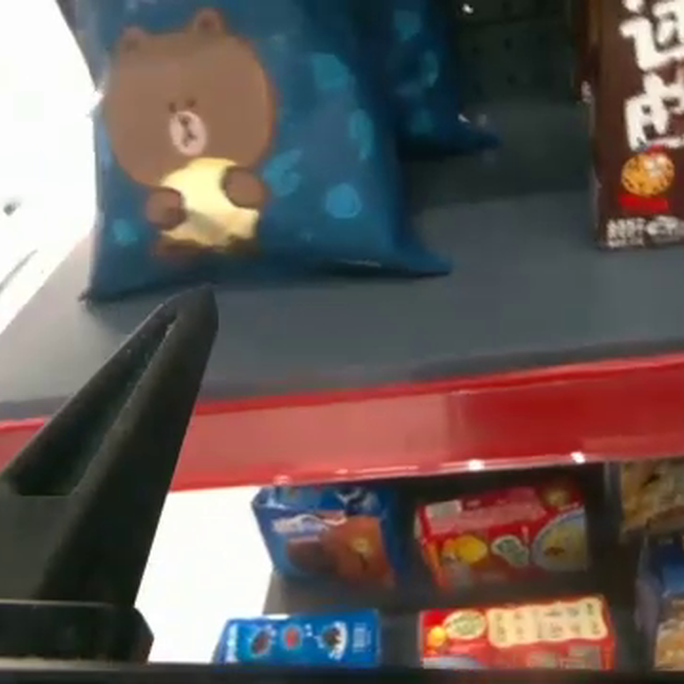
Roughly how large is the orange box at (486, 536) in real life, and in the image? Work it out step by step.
Actual span ≈ 15.9 cm
Edges: (422, 546), (584, 523)
Apparent span = √((584 - 422)² + (546 - 523)²) = 164 px
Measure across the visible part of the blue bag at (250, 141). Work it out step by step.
Actual span ≈ 15.3 cm
Edges: (98, 149), (390, 135)
Apparent span = √((390 - 98)² + (149 - 135)²) = 292 px
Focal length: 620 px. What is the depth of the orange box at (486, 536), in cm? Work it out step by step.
Depth = focal length · actual span / apparent span = 620 · 15.9 / 164 = 60.1 cm
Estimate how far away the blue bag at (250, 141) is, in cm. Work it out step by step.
Depth = focal length · actual span / apparent span = 620 · 15.3 / 292 = 32.5 cm
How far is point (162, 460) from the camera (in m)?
0.101
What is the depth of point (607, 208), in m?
0.297
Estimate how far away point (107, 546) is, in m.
0.081
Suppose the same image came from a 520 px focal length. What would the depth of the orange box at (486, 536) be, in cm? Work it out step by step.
Depth = focal length · actual span / apparent span = 520 · 15.9 / 164 = 50.4 cm
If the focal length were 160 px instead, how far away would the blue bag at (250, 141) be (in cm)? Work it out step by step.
Depth = focal length · actual span / apparent span = 160 · 15.3 / 292 = 8.4 cm
